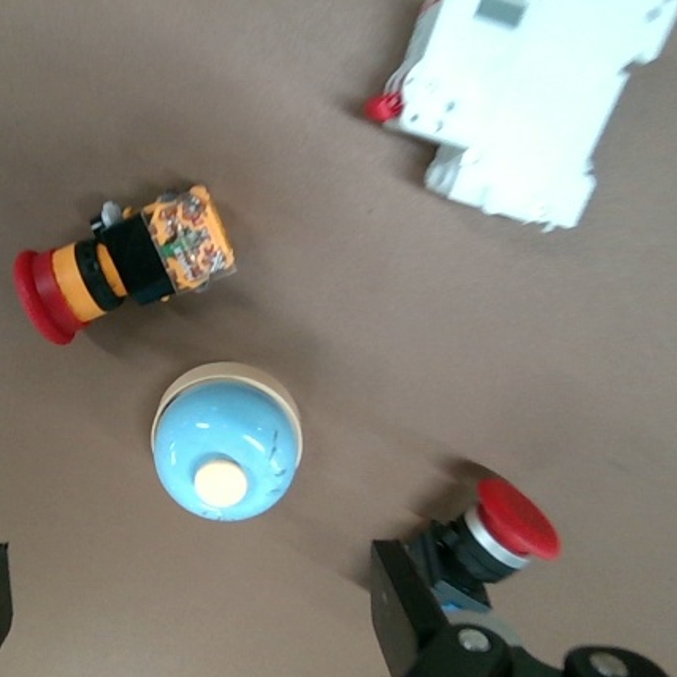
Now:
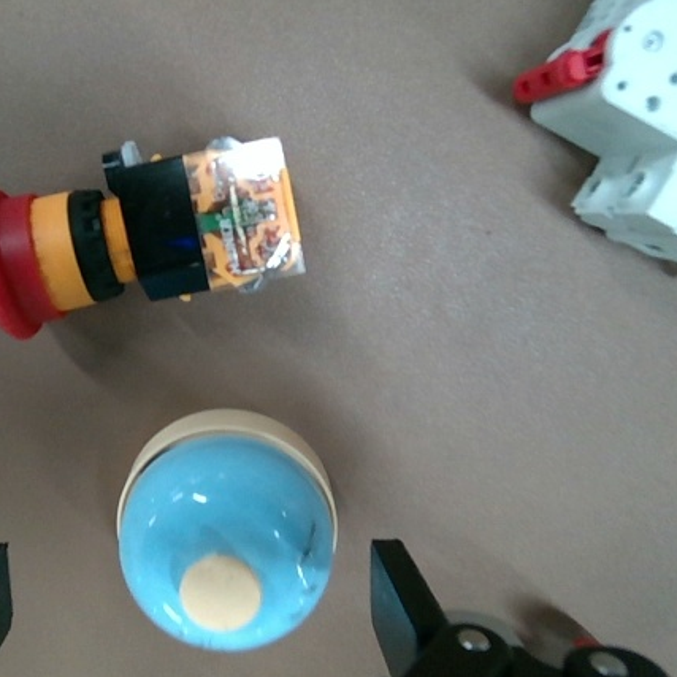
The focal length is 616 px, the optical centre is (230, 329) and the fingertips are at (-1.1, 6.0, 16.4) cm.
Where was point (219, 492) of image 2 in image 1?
[213, 420]
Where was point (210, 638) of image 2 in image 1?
[220, 512]
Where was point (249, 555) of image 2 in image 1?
[237, 457]
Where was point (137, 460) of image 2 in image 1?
[159, 406]
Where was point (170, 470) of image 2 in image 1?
[180, 410]
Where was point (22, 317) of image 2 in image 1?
[61, 331]
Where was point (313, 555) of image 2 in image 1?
[279, 451]
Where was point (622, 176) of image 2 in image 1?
[443, 165]
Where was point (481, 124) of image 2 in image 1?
[349, 135]
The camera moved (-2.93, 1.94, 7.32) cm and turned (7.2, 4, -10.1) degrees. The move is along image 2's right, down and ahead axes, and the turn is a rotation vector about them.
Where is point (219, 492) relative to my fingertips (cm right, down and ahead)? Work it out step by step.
Same point in image 1: (213, 420)
Lens distortion: small
With the camera's turn undone = (213, 420) rotated by (-7.2, -4, 10.1) degrees = (146, 493)
Shift in x = 146 − 219 = -73 px
Pixels from centre = 146 − 230 = -84 px
Depth = (focal length × move right − pixels from centre × move ahead) ÷ shift = (616 × (-2.93) − (-84) × 7.32) ÷ (-73) = (-1804.88 − (-614.88)) ÷ (-73) = -1190 ÷ (-73) = 16.3 cm
Right of the camera = (x − centre x) × depth ÷ focal length = (219 − 230) × 16.3 ÷ 616 = -0.3 cm
Down from the camera = (y − centre y) × depth ÷ focal length = (492 − 329) × 16.3 ÷ 616 = 4.3 cm
Offset = (right, down, depth) − fingertips = (-0.3, 4.3, 16.3) − (-1.1, 6.0, 16.4) = (0.8, -1.7, -0.1) cm
Is that point where the fingertips would close? maybe
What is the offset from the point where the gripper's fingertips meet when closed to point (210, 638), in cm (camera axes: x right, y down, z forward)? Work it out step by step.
Same point in image 1: (220, 512)
Lens distortion: small
With the camera's turn undone = (220, 512) rotated by (-7.2, -4, 10.1) degrees = (135, 592)
Shift in x = 135 − 210 = -75 px
Pixels from centre = 135 − 230 = -95 px
Depth = (focal length × move right − pixels from centre × move ahead) ÷ shift = (616 × (-2.93) − (-95) × 7.32) ÷ (-75) = (-1804.88 − (-695.4)) ÷ (-75) = -1109.48 ÷ (-75) = 14.8 cm
Right of the camera = (x − centre x) × depth ÷ focal length = (210 − 230) × 14.8 ÷ 616 = -0.5 cm
Down from the camera = (y − centre y) × depth ÷ focal length = (638 − 329) × 14.8 ÷ 616 = 7.4 cm
Offset = (right, down, depth) − fingertips = (-0.5, 7.4, 14.8) − (-1.1, 6.0, 16.4) = (0.6, 1.4, -1.6) cm
Is that point where the fingertips would close? maybe
